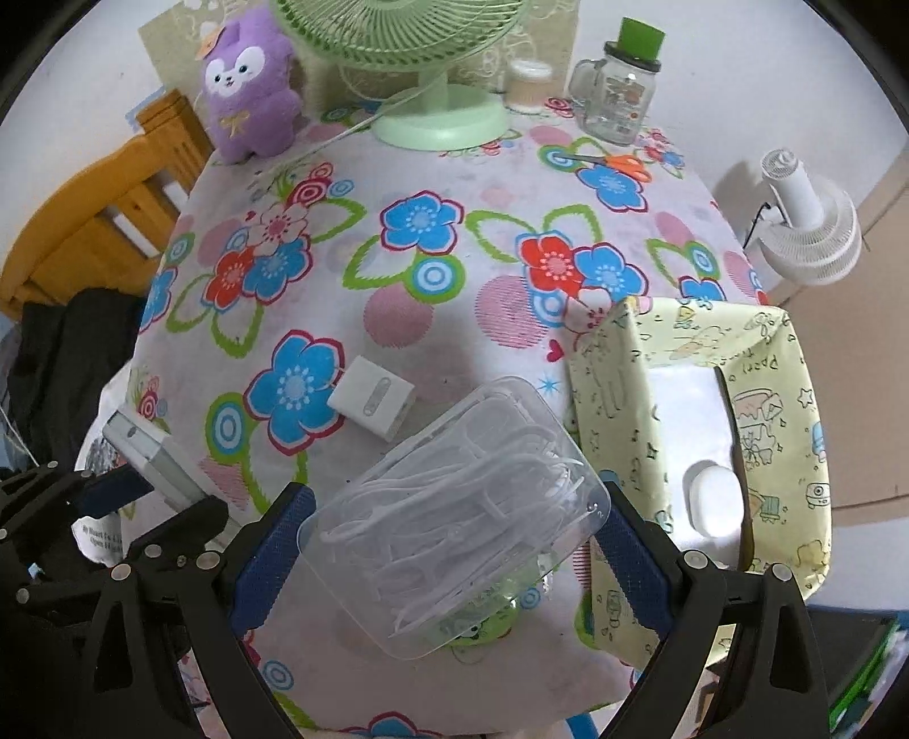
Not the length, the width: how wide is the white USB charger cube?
about 49 mm
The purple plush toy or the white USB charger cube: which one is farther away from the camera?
the purple plush toy
